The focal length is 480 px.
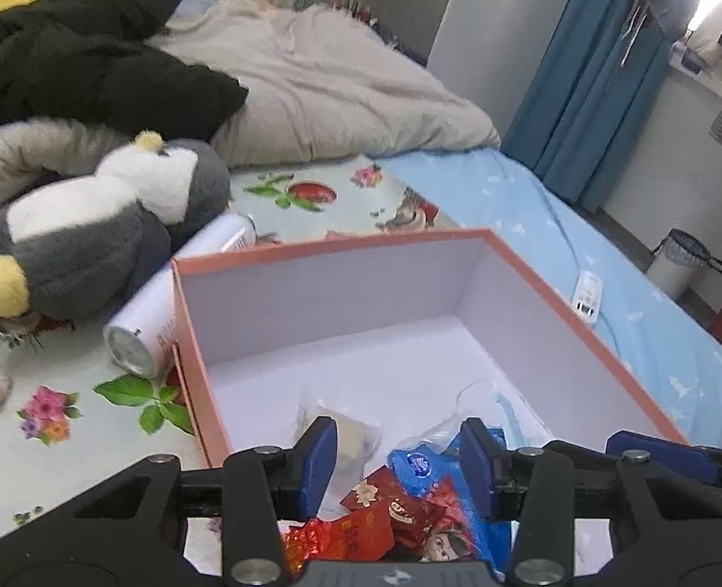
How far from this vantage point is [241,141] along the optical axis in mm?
649

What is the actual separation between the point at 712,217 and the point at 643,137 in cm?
53.1

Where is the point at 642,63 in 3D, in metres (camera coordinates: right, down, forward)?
(1.256, -1.078, 1.741)

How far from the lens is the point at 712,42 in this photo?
111.0 cm

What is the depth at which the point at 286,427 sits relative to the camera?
0.387m

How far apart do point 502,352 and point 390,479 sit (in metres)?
0.203

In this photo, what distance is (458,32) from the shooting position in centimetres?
180.4

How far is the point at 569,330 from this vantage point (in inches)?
15.77

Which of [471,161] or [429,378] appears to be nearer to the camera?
[429,378]

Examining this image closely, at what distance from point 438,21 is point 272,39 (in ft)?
3.601

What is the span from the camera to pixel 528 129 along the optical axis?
2373 mm

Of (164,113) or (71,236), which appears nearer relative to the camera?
(71,236)

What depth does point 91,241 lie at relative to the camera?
361 millimetres

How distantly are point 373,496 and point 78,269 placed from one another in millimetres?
294

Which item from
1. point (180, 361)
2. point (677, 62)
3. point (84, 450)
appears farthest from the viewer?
point (677, 62)

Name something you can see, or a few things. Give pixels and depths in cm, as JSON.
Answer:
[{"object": "beige packet", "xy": [356, 434], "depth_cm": 37.0}, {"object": "blue packet", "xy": [427, 467], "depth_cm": 35.4}, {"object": "orange-rimmed box", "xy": [337, 248], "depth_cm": 40.3}, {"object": "grey duvet", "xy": [337, 87], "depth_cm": 83.9}, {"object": "white can", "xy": [157, 325], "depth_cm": 37.3}]

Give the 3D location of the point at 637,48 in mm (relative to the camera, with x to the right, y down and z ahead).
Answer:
(1206, -1124, 1691)

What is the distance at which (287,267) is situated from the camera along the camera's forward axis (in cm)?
38.9
